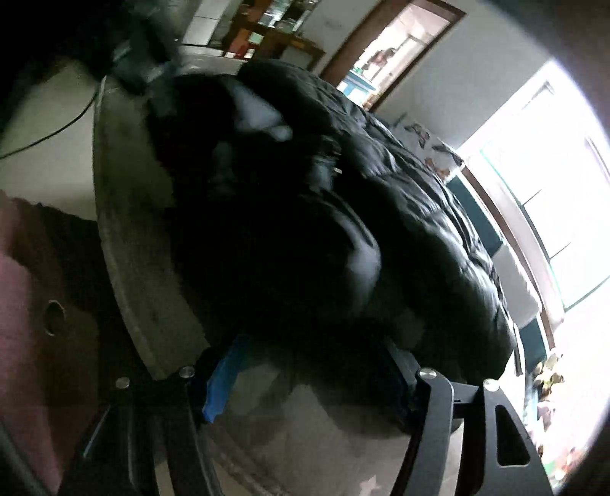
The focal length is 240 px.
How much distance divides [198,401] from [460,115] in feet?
6.682

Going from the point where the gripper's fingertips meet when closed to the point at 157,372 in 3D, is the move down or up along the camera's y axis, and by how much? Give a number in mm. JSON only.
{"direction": "down", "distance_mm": 20}

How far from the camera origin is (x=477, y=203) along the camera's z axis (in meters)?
1.299

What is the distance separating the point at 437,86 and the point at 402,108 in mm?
383

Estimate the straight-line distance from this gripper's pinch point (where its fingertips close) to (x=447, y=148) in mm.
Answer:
1722

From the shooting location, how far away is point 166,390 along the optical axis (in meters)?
0.061

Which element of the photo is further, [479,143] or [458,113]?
[479,143]

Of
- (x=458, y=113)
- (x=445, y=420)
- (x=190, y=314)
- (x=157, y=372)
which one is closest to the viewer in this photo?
(x=445, y=420)

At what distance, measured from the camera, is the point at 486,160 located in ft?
5.249

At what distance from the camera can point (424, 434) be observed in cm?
4.6

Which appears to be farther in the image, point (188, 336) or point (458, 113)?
point (458, 113)

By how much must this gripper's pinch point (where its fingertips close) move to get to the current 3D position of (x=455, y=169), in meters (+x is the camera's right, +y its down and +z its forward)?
(1.012, -0.686, 1.154)

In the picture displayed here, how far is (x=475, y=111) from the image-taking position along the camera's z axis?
44.69 inches

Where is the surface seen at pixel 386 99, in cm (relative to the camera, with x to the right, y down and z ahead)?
(65.8, -139.5, 154.6)

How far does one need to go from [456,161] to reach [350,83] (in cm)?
202.5

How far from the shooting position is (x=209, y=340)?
0.372 ft

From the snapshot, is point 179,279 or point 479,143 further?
point 479,143

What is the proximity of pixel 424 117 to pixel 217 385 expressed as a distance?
202.5 cm

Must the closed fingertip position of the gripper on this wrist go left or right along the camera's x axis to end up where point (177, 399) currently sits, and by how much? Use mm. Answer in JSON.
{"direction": "left", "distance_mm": 45}

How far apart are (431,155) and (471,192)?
39.5cm

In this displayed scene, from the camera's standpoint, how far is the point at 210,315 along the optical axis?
12.1 centimetres

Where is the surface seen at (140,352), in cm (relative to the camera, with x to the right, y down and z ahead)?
(-9.0, 4.7, 9.3)

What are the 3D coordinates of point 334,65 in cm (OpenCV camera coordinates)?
(25.5, -202.3, 173.0)

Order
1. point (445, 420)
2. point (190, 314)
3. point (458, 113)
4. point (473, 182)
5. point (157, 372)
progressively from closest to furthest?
point (445, 420), point (157, 372), point (190, 314), point (458, 113), point (473, 182)

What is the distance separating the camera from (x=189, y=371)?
73 mm

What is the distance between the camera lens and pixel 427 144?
1335mm

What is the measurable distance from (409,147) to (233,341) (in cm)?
172.0
